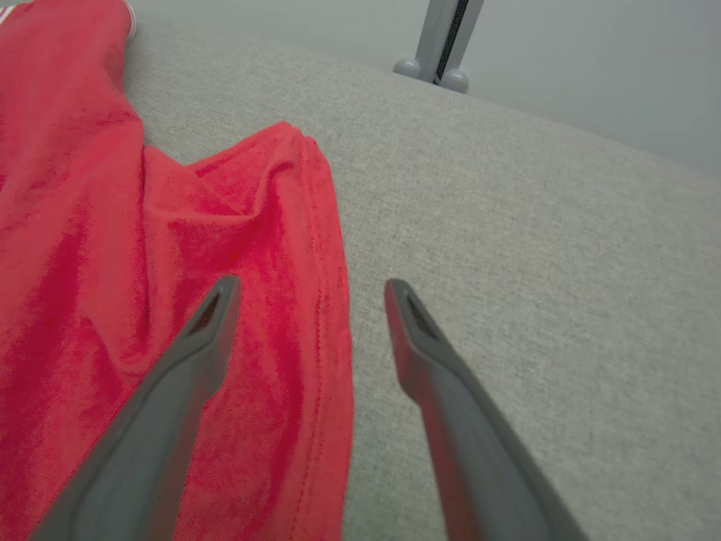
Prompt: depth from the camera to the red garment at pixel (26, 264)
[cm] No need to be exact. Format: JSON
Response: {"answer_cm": 12}

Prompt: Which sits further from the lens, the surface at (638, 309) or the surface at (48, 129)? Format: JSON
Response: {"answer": "surface at (638, 309)"}

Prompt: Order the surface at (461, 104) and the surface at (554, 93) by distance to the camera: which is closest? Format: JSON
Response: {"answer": "surface at (461, 104)"}

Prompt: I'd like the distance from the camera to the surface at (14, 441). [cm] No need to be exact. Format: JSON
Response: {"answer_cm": 10}

